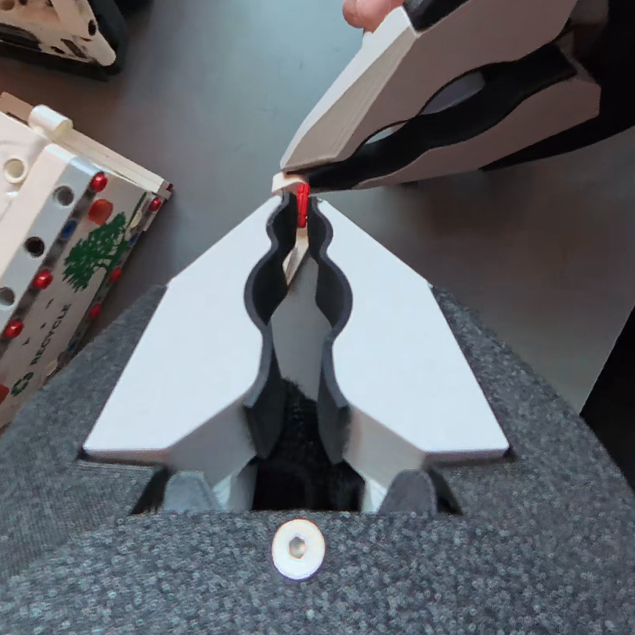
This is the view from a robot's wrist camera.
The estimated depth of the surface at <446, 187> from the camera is 18.5 centimetres.
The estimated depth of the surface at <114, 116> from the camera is 17.2 centimetres.
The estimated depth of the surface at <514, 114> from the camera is 12.5 centimetres.
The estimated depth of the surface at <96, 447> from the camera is 6.7 centimetres.
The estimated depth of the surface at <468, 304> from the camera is 18.9 centimetres.
